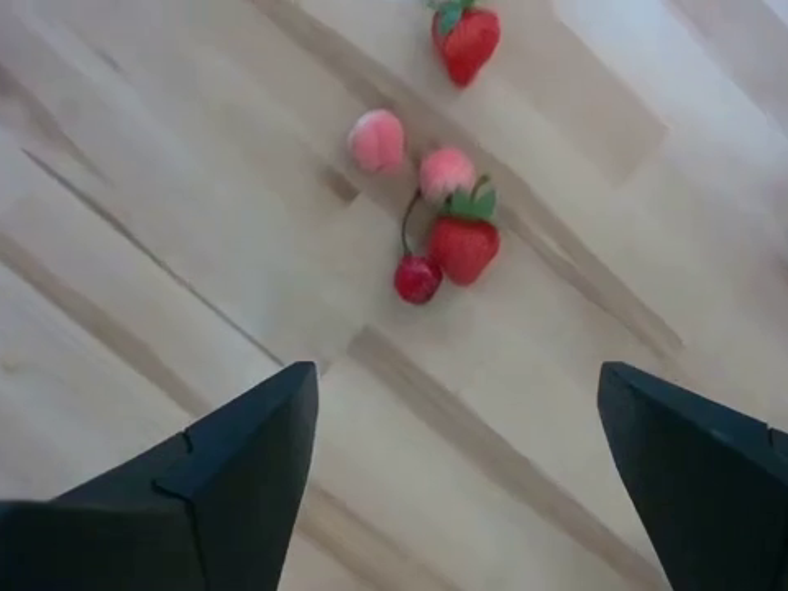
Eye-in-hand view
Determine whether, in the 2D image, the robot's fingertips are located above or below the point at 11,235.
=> below
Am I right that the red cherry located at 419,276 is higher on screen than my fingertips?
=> yes
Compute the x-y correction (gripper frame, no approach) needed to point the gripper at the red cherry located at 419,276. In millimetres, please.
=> left 14 mm, then down 22 mm
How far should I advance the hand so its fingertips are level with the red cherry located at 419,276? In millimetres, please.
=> 135 mm
